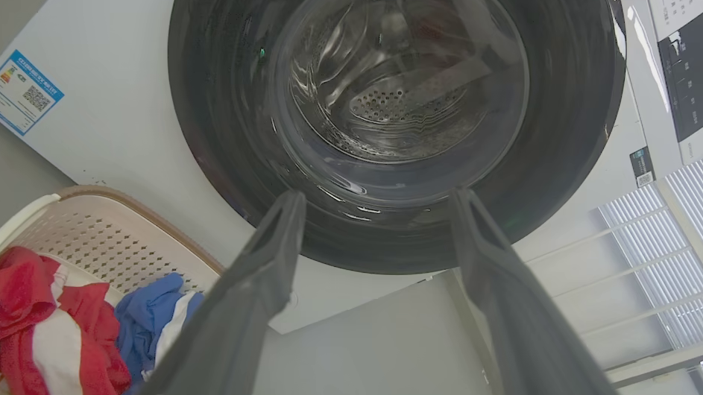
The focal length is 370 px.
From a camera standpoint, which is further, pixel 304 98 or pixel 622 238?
pixel 622 238

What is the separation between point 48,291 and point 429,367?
118.4 centimetres

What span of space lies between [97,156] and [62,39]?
0.513 feet

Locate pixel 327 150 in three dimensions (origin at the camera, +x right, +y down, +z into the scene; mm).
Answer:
(-35, -67, 530)

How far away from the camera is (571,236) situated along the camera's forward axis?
1761 millimetres

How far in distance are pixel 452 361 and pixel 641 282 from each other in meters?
1.088

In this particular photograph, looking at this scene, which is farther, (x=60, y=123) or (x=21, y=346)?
(x=60, y=123)

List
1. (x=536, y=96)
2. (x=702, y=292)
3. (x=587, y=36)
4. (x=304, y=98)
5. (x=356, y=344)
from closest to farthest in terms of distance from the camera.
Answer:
(x=587, y=36), (x=536, y=96), (x=304, y=98), (x=356, y=344), (x=702, y=292)

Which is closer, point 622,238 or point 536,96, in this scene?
point 536,96

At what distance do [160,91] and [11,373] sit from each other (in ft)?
1.030

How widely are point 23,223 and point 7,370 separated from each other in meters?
0.135

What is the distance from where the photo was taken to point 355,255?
53.1cm

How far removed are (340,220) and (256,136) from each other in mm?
157

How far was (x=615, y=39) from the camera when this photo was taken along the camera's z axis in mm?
328

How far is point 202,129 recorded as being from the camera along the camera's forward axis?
1.447 feet

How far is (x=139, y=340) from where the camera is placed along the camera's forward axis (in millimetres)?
496

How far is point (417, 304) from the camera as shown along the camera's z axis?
1432 millimetres

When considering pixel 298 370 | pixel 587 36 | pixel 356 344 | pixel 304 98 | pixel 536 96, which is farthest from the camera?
pixel 356 344

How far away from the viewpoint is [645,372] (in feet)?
5.465

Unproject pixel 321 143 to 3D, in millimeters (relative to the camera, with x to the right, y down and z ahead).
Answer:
(-43, -77, 524)

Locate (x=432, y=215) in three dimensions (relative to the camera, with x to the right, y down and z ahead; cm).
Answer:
(11.1, 2.5, 50.1)

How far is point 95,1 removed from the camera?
0.396 metres

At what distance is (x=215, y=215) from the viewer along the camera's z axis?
568 mm
